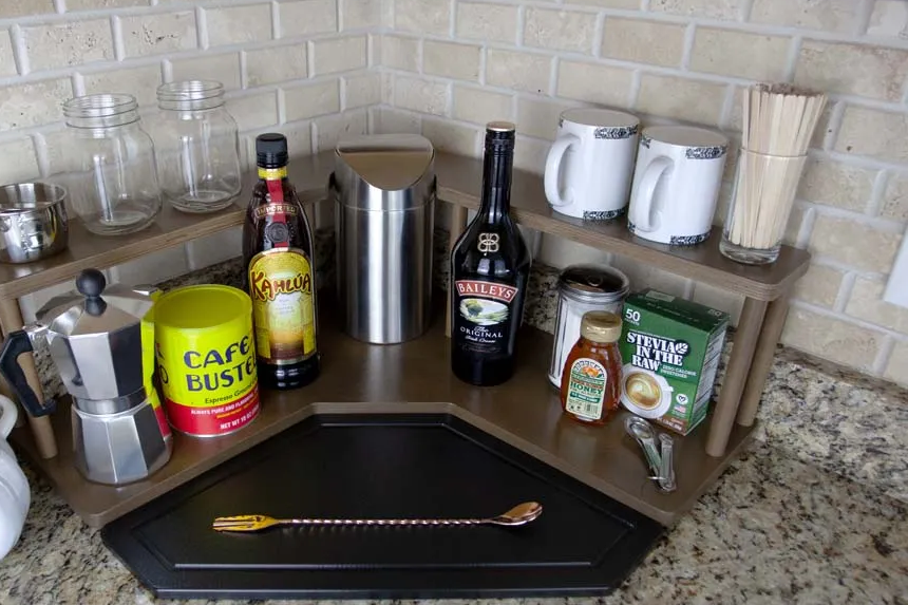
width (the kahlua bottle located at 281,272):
67 millimeters
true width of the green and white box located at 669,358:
98 millimeters
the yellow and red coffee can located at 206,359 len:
149 millimeters
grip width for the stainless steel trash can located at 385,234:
103 millimeters
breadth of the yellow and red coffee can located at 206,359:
97 millimeters
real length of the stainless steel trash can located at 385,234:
225 millimeters
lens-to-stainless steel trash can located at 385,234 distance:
1223 millimeters
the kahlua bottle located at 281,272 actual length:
260 millimeters
